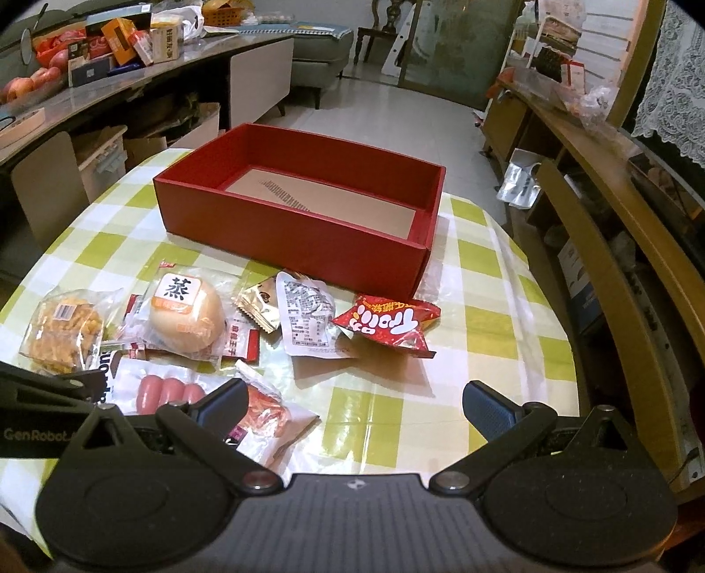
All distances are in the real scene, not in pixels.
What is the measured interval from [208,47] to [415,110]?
1313 millimetres

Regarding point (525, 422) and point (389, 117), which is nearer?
point (525, 422)

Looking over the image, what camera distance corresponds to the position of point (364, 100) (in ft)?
5.32

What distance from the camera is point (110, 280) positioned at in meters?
0.27

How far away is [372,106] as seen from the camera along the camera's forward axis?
1559 mm

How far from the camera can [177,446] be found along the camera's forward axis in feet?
0.22

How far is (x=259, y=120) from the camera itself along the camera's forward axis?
1.22m

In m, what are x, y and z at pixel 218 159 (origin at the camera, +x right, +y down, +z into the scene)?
(-0.176, -0.191, 0.370)

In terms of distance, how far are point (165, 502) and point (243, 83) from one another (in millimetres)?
1050

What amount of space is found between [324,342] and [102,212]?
36.9 cm

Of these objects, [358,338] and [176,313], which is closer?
[176,313]

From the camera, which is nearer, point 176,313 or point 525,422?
point 525,422

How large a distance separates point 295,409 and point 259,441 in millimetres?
35

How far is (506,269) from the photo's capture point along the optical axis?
1.237 ft

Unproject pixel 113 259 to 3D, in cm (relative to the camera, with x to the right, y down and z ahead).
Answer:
(-26.8, -5.3, 29.2)

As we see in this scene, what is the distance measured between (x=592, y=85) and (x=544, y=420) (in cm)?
137.7

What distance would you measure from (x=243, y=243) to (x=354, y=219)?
0.14 m

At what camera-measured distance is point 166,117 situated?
64.1cm

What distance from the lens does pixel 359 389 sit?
24.9 centimetres

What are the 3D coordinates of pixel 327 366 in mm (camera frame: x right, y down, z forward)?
(-21, 47, 258)

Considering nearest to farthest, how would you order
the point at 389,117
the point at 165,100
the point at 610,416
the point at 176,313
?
the point at 610,416 < the point at 176,313 < the point at 165,100 < the point at 389,117

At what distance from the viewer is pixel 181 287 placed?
22.3 centimetres

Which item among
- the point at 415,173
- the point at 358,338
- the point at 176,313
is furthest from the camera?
the point at 415,173
